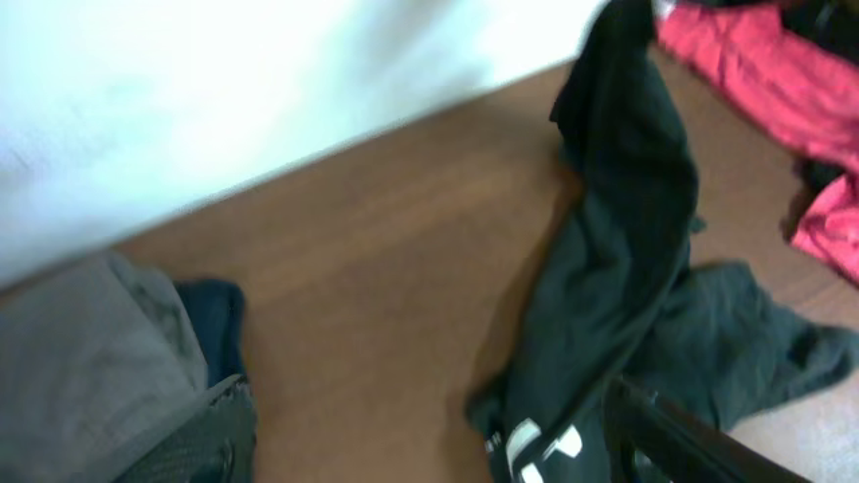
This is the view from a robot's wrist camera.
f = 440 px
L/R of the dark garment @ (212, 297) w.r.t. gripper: Left
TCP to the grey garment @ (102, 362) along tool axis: 18.2cm
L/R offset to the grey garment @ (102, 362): Left by 24.8cm
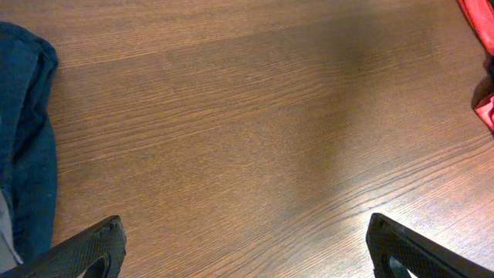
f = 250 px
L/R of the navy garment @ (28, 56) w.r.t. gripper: Left
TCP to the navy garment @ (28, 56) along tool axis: 15.8cm
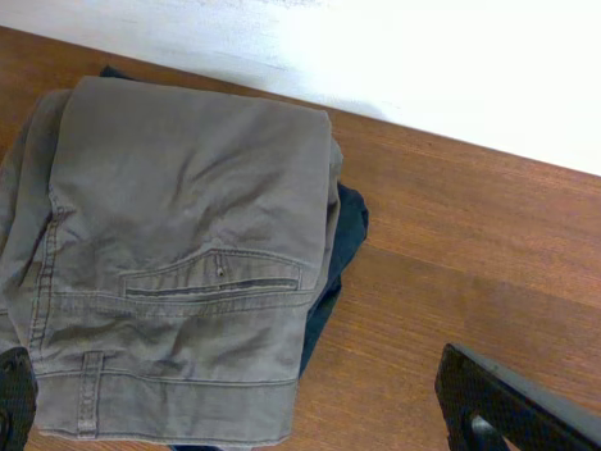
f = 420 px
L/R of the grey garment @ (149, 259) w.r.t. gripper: Left
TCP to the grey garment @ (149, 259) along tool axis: 19.2cm
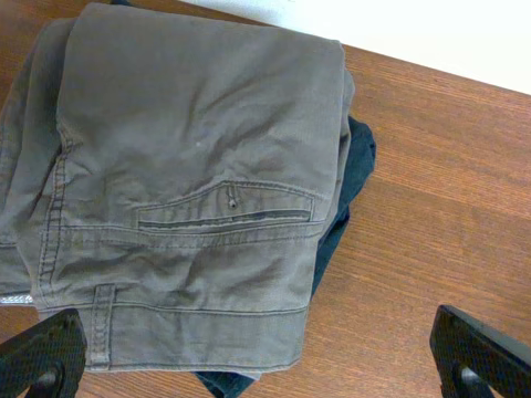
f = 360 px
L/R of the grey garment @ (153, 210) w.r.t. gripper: Left
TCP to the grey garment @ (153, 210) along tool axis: 15.8cm
